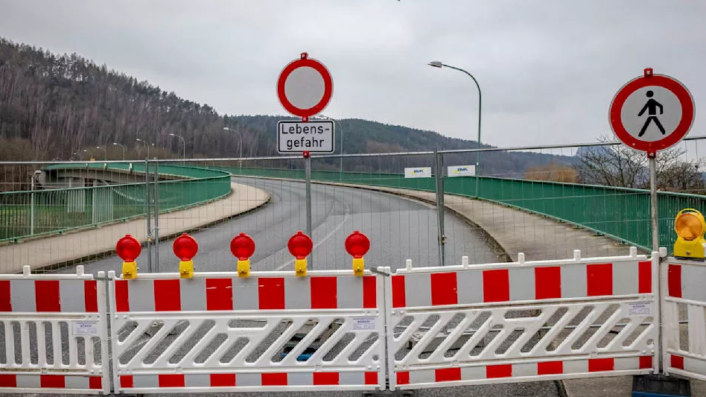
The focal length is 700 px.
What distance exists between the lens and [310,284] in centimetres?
540

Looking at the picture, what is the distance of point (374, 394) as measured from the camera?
17.3 ft

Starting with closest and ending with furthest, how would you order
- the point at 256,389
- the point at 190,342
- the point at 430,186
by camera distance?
the point at 256,389 < the point at 190,342 < the point at 430,186

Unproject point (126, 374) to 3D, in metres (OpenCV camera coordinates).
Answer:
(-1.76, 1.36, 5.35)

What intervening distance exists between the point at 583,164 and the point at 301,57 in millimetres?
5898

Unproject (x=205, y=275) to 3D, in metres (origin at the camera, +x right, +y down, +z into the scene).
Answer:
(-1.15, 0.60, 5.40)

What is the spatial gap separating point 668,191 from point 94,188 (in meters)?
12.7

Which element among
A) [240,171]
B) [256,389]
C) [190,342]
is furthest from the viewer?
[240,171]

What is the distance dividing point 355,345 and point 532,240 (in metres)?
4.92

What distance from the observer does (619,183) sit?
30491 millimetres

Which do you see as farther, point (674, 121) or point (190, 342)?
point (190, 342)

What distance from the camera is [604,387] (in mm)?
5701

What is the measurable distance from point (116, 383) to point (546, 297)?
11.3 ft

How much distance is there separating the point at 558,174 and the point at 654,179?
13.5 ft

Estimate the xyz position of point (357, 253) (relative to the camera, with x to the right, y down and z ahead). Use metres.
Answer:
(0.04, 0.43, 5.41)

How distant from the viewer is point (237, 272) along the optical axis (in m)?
5.40

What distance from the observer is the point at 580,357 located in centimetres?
555

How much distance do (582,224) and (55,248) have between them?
9.65 metres

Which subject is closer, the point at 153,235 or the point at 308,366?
the point at 308,366

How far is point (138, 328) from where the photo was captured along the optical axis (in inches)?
211

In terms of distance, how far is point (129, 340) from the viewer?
5.31m

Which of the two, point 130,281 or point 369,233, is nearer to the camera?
point 130,281

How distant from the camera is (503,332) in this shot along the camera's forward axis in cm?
548
